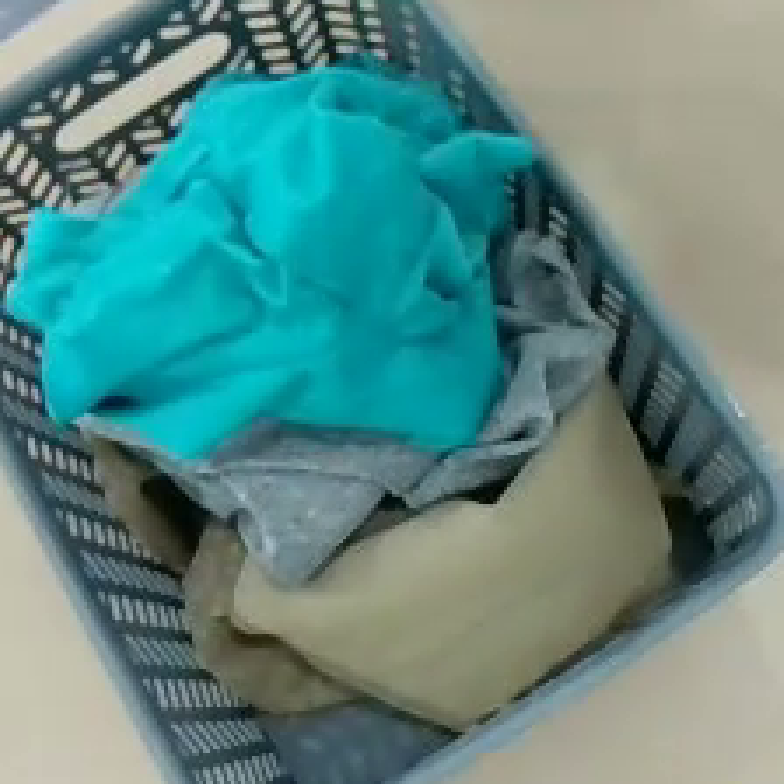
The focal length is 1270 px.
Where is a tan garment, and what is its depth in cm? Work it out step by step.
Pixel: (453, 607)
Edge pixels: (317, 665), (657, 491)
Size in the image = √((657 - 317)² + (665 - 491)²) = 382 px
Actual size ≈ 13.8 cm
Depth = focal length × actual size / size in the image = 1270 × 13.8 / 382 = 45.9 cm
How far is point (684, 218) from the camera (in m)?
0.544
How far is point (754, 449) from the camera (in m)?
0.391
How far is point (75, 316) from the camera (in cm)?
37.1
